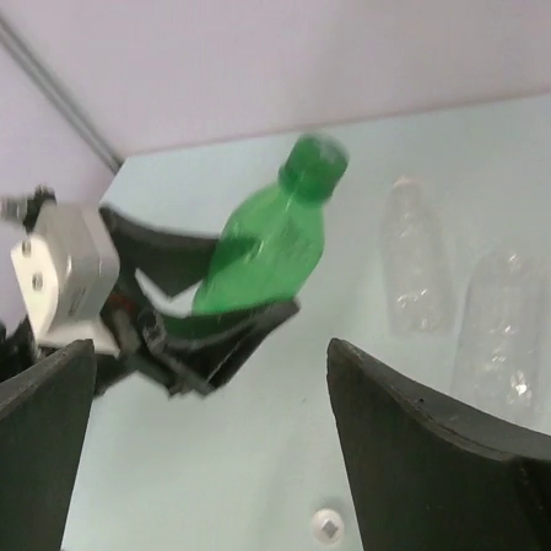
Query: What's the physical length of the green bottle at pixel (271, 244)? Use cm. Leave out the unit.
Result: 10.4
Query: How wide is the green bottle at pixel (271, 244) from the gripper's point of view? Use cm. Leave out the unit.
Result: 5.6
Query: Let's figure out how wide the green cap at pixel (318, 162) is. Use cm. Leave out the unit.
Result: 2.8
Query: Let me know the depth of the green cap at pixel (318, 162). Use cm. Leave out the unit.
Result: 24.2
